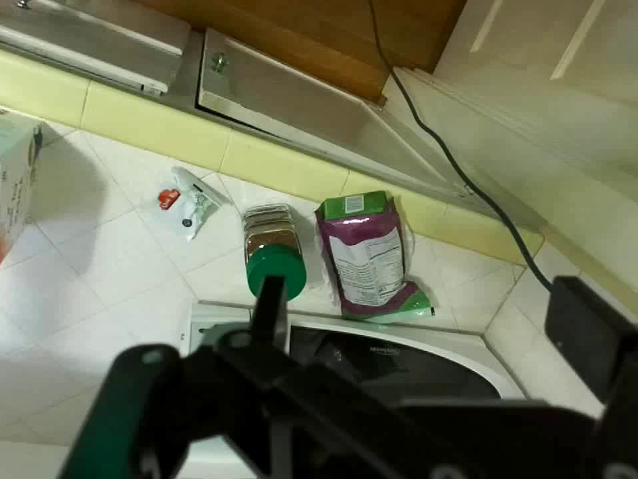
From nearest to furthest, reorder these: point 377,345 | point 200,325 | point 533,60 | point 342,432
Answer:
1. point 342,432
2. point 200,325
3. point 377,345
4. point 533,60

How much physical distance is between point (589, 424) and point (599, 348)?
0.048 m

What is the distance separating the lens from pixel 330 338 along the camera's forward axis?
0.680m

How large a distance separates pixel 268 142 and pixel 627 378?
0.537m

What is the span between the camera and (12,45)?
1.753 feet

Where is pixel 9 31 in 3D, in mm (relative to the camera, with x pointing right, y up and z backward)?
(-338, 227, -536)

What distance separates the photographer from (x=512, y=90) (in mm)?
1104

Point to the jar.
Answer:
(276, 255)

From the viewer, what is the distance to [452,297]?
74.1 centimetres

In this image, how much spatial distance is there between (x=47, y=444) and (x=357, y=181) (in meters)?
0.615

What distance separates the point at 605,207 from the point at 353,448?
2.211 ft

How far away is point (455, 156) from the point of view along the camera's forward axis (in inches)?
39.49

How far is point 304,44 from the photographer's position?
157.8 centimetres

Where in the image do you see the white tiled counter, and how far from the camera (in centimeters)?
[113, 255], 62.5 centimeters

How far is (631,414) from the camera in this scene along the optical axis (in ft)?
0.275

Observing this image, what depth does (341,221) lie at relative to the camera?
0.593 m

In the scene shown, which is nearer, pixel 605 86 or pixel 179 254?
pixel 179 254

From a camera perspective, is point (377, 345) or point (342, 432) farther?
point (377, 345)

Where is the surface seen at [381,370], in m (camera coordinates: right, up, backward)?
(0.090, -0.187, -0.698)

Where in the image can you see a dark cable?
[454, 164]
